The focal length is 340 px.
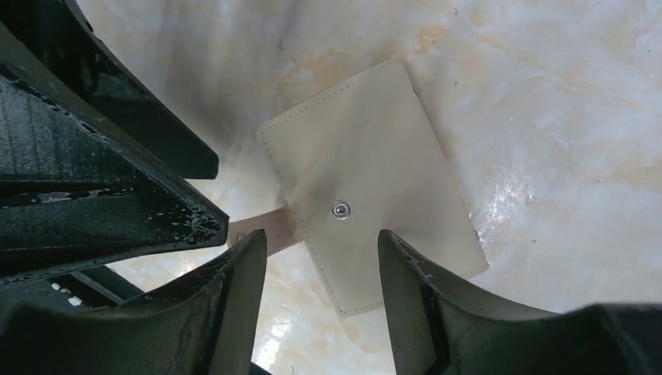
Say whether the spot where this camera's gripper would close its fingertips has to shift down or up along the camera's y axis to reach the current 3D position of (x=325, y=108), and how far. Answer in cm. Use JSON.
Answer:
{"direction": "up", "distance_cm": 5.7}

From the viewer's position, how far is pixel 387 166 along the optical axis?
0.150 m

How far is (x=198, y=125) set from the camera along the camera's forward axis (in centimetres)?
18.9

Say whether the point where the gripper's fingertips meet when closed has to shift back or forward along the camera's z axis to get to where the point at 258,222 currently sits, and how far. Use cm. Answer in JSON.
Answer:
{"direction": "forward", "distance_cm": 1.9}

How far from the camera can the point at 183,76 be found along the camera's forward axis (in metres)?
0.186

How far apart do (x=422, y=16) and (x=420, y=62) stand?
0.020 metres

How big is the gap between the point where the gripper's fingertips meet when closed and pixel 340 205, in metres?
0.018

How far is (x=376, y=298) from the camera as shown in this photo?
0.163 metres

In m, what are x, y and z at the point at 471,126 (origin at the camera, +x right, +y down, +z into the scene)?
(0.065, -0.029, 0.155)

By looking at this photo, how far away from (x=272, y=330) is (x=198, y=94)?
0.472ft

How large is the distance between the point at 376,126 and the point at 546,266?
104 mm

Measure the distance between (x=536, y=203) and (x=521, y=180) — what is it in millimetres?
12

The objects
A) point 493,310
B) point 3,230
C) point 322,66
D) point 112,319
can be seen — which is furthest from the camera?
point 322,66

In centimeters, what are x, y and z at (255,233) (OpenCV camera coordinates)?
(-3.0, 1.7, 13.3)

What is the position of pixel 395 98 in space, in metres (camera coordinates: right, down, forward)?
(0.027, -0.039, 0.145)

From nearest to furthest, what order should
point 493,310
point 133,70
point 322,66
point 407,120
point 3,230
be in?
point 493,310 < point 3,230 < point 407,120 < point 322,66 < point 133,70

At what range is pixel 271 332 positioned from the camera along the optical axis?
20.3cm

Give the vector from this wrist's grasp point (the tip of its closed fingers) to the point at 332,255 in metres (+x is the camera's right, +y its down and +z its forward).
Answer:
(0.005, 0.011, 0.015)

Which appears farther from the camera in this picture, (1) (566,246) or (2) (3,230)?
(1) (566,246)

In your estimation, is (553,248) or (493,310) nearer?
(493,310)

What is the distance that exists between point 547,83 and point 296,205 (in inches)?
4.88

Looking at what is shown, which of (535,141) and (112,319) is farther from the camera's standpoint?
(535,141)

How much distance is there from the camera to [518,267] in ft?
0.527

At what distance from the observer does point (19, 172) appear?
0.089 m

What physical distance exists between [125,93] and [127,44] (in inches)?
2.64

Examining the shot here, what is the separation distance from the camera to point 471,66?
5.91 inches

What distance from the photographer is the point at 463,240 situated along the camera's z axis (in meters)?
0.151
